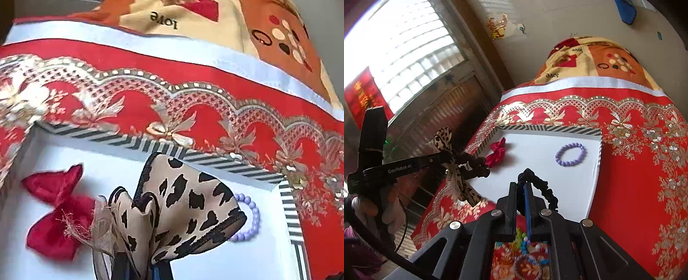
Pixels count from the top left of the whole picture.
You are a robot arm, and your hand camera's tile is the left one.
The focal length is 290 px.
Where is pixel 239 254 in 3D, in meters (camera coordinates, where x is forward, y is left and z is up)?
(0.308, -0.079, -0.127)

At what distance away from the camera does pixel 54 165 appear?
31.2 centimetres

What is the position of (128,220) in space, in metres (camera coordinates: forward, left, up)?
(0.107, 0.017, -0.030)

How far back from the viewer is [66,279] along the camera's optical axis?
0.231 meters

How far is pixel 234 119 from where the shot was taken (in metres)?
0.460

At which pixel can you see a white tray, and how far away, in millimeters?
(58,277), 229 millimeters

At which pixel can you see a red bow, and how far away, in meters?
(55, 218), 0.246 meters

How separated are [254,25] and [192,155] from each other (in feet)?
1.345

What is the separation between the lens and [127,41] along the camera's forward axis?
45.7cm

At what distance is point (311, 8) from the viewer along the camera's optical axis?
0.729 meters

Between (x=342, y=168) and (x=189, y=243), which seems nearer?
(x=189, y=243)

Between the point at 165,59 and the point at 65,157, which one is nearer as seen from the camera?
the point at 65,157

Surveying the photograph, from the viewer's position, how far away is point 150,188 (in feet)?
0.369

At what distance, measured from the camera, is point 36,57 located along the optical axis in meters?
0.397

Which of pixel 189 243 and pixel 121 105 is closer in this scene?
pixel 189 243

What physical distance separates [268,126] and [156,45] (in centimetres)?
22.9

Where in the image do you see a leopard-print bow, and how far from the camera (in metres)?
(181, 206), 0.104 metres

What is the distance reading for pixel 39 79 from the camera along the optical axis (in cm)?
38.7

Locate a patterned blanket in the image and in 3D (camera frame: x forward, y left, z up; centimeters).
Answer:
(214, 1), at (55.5, -9.3, 28.7)

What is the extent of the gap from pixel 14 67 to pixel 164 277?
0.401m

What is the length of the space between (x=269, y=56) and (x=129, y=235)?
1.722 feet
